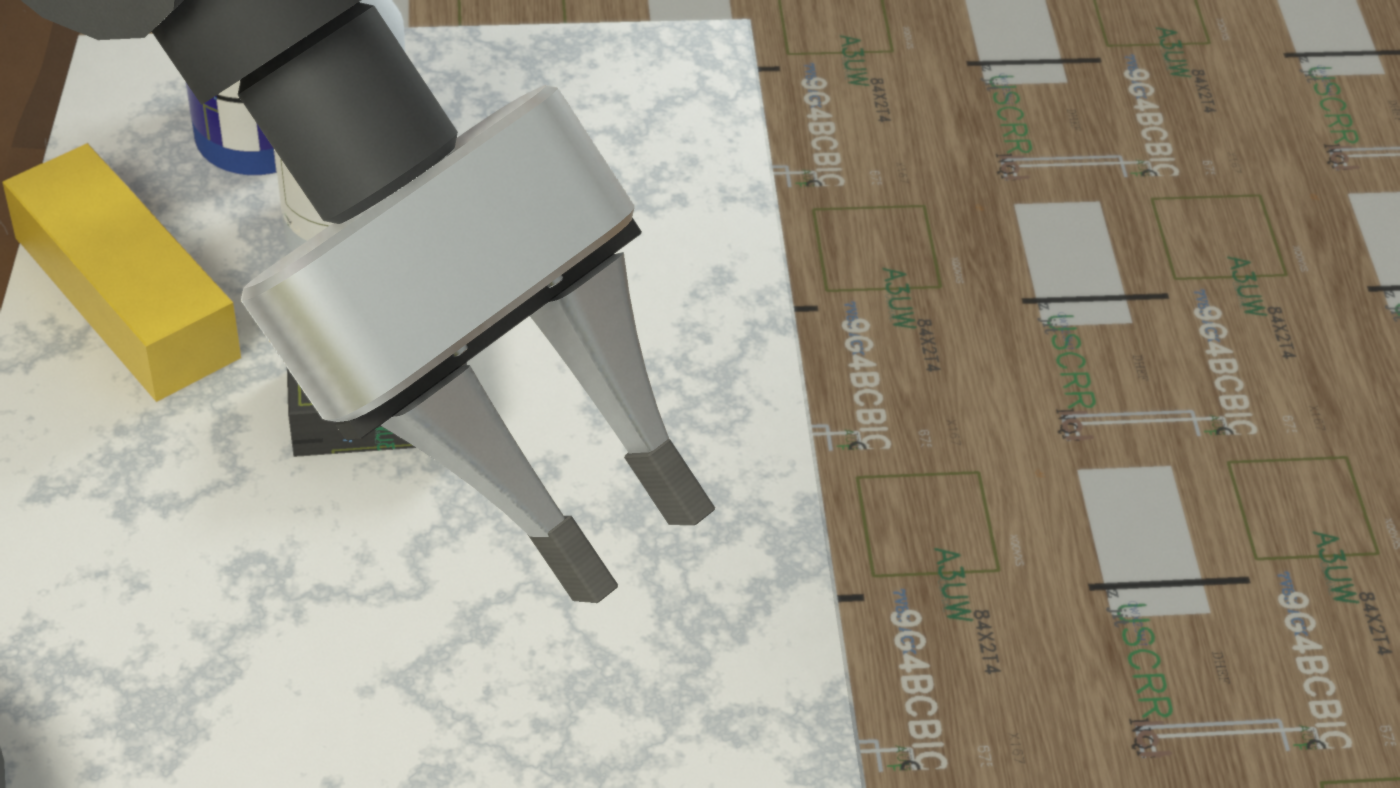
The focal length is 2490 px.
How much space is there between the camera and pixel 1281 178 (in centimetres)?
226.3

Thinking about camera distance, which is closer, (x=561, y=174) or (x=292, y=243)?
(x=561, y=174)

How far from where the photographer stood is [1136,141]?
7.504 ft

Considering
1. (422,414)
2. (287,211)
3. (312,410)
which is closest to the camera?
(422,414)

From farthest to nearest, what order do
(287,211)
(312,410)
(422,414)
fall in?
(287,211), (312,410), (422,414)

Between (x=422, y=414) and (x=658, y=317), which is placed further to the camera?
(x=658, y=317)

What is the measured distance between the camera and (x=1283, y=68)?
2.362 m

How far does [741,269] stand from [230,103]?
0.232m

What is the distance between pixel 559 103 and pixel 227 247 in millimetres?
422

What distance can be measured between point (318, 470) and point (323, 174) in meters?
0.346

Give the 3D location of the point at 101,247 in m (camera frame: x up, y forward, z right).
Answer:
(0.060, 1.024, -0.246)

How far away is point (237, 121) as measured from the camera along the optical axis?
1.082m

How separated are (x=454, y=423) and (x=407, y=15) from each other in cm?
173.7

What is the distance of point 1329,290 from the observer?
2.172m

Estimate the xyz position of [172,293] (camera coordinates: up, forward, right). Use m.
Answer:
(0.041, 1.009, -0.214)

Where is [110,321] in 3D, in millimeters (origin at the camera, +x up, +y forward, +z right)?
(30, 1015, -240)

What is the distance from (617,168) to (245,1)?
0.481 m

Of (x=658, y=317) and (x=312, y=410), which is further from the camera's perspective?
(x=658, y=317)

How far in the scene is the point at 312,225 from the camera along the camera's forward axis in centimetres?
105.1

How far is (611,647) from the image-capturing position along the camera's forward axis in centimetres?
94.7

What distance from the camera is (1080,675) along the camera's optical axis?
189.4 cm

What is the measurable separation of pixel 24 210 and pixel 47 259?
23mm

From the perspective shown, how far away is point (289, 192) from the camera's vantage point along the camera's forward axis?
1046 millimetres
